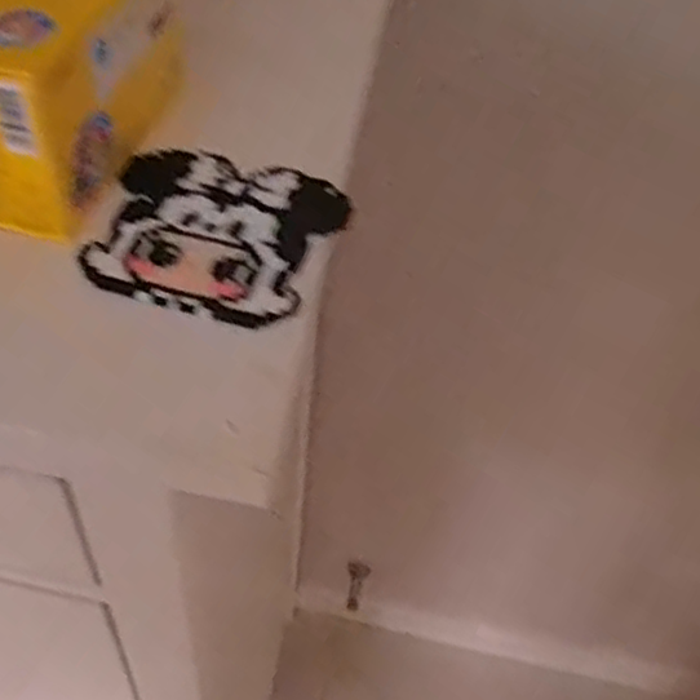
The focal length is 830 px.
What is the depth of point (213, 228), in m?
0.330
